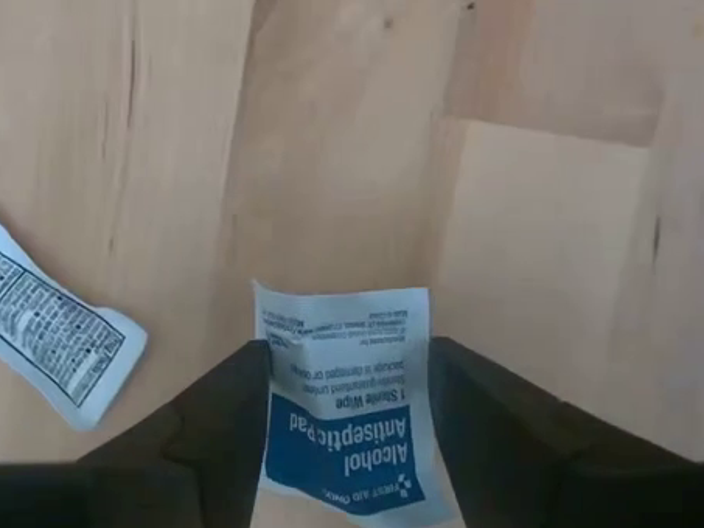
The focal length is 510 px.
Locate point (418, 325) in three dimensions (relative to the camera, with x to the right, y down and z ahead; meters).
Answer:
(0.014, 0.013, 0.111)

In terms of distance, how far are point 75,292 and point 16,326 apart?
0.052 ft

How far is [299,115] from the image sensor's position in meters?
0.116

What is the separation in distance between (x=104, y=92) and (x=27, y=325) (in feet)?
0.192

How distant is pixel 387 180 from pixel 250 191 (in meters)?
0.032

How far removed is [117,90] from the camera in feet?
0.375

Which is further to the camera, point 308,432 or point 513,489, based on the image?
point 308,432

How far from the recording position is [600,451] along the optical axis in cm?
6.4

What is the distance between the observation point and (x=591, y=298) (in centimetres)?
11.8

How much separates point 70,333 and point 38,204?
32 mm

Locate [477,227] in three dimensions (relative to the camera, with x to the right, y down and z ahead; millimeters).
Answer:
(28, -8, 117)

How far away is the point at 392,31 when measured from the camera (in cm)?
11.4

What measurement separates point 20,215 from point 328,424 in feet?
0.291

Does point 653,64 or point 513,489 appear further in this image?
point 653,64

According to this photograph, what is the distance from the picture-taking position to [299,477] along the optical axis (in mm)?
108

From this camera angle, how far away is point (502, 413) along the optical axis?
7.6 centimetres

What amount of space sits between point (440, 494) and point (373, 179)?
2.82 inches

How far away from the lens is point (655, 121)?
0.382ft

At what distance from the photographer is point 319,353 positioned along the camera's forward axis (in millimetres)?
108

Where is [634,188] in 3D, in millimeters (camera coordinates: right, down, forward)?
(62, -17, 117)
